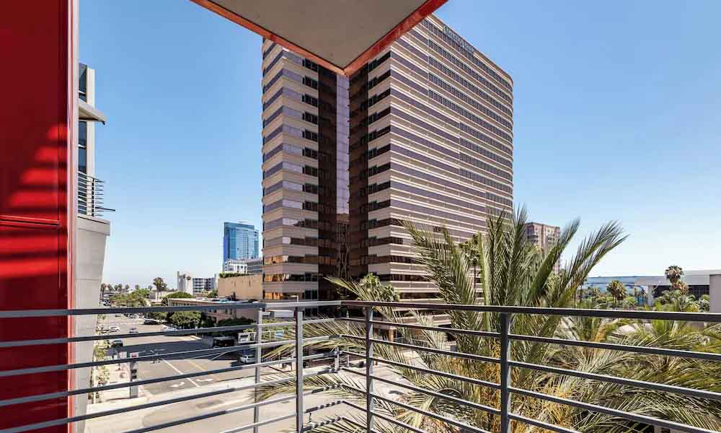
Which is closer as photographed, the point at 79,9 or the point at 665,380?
the point at 665,380

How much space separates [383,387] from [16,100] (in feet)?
61.0

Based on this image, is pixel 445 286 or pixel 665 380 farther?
pixel 445 286

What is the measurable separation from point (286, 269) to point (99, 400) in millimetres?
18746

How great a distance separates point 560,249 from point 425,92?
129ft

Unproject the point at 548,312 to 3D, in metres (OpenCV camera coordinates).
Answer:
(0.86, 0.44, 1.62)

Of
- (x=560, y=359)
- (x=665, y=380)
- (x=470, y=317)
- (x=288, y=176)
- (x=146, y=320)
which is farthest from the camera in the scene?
(x=146, y=320)

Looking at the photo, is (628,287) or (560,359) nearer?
(560,359)

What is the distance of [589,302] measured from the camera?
519cm

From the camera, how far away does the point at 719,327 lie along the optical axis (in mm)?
5551

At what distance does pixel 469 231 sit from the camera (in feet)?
143

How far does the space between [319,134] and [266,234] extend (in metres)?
12.3

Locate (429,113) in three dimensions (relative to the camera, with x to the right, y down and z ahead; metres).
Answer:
(7.63, -11.39, 39.53)

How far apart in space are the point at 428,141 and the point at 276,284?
22.2m

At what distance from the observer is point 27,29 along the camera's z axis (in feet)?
7.50

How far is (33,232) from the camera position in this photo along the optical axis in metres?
2.26

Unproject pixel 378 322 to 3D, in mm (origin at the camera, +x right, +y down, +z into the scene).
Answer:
(132, 762, 2557)

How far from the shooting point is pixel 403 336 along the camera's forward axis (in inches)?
146

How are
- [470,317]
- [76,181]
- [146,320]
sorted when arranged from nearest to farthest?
[76,181], [470,317], [146,320]

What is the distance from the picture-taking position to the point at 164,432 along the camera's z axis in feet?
57.7

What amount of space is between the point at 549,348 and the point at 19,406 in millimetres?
3900

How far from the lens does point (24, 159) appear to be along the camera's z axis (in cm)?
224

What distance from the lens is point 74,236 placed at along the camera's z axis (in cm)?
268
